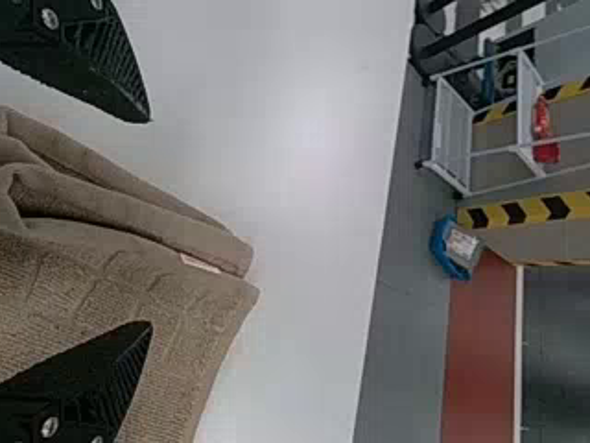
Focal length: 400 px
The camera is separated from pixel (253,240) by 0.34 m.
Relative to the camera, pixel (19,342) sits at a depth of 0.22 m.
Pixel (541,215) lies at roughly 1.90 m from the camera.
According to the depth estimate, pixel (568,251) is 2.22 m from the camera.
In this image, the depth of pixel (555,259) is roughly 2.36 m.
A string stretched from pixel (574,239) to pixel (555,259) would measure 0.36 m.
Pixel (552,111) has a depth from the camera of 2.01 m.
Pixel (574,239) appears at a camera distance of 2.05 m.
